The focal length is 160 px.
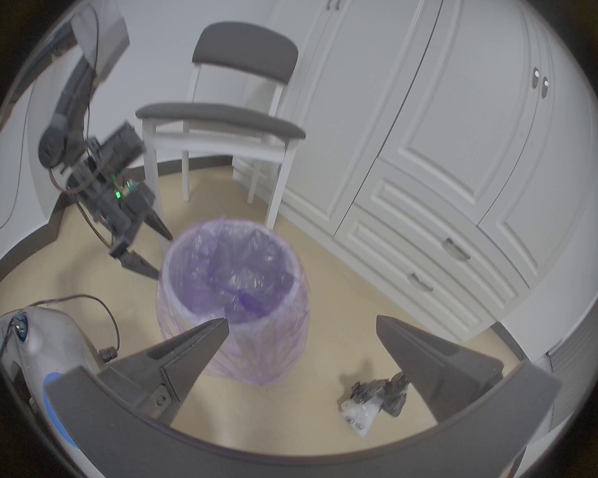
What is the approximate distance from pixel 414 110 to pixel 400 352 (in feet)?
1.99

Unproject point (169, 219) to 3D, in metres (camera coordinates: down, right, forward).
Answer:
(-0.085, -0.553, 0.571)

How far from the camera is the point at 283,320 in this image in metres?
0.21

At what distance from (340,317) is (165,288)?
19.62 inches

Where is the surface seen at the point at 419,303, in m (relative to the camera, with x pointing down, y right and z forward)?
(0.263, 0.496, 0.542)

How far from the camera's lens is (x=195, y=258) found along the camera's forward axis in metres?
0.28

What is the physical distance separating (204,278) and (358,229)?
54.5cm

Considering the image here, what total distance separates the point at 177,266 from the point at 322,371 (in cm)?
42.6

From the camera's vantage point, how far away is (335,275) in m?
0.65

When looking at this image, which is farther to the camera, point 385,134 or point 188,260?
point 385,134

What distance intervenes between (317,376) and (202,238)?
433mm

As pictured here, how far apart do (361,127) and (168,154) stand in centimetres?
105.4

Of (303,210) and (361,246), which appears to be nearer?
(361,246)

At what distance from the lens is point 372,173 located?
501mm

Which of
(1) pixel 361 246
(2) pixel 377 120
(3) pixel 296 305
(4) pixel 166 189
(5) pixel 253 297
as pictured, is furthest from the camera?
(4) pixel 166 189

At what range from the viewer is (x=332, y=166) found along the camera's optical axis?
58.0 centimetres

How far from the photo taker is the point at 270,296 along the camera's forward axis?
1.029 ft

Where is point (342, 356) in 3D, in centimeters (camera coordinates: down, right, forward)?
(34.2, 12.6, 40.3)

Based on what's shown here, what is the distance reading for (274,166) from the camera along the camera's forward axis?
2.472 feet

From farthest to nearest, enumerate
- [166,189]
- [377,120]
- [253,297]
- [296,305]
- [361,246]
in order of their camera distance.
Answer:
[166,189], [361,246], [377,120], [253,297], [296,305]

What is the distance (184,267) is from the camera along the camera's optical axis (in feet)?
0.80

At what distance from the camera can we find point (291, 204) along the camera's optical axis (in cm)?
77.6
